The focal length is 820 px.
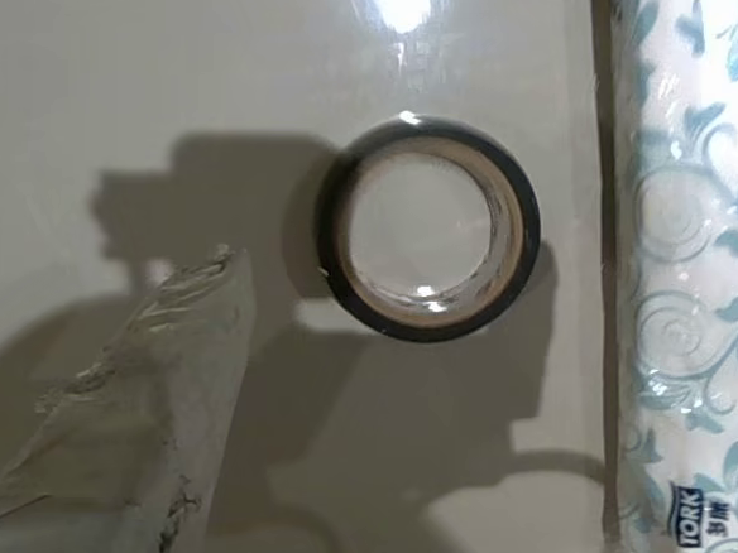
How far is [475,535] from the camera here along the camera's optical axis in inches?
10.77

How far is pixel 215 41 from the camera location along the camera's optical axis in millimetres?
241

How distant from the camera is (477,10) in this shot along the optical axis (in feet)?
0.794

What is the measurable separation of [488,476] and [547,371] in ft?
0.137

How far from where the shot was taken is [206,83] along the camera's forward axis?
0.797ft

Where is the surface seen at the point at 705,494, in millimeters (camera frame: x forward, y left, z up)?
(234, -103, -67)

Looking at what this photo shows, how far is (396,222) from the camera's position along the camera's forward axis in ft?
0.827

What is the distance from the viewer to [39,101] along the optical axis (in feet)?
0.794

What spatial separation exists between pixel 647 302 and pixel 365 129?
0.099 meters

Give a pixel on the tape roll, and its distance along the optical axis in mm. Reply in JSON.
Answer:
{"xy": [430, 229], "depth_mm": 253}

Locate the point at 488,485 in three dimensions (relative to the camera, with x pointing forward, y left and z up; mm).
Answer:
(270, -41, -72)

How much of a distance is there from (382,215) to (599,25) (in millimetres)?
88

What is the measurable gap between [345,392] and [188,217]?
0.072 m

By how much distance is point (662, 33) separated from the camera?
0.215 m

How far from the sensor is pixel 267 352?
0.847 feet
